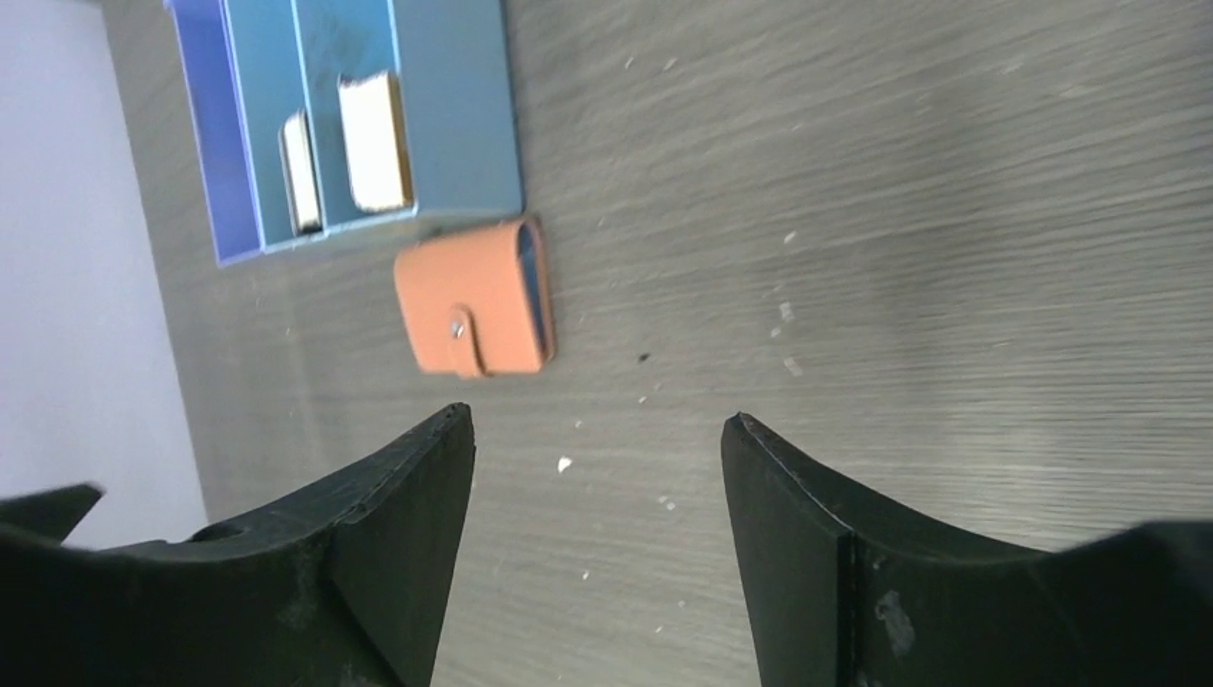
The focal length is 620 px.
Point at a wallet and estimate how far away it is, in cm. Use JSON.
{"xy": [474, 272], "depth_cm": 32.6}
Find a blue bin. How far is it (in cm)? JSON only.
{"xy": [271, 50], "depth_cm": 35.1}
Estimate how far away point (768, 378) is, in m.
0.256
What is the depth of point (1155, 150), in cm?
17.3
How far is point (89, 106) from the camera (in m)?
0.697
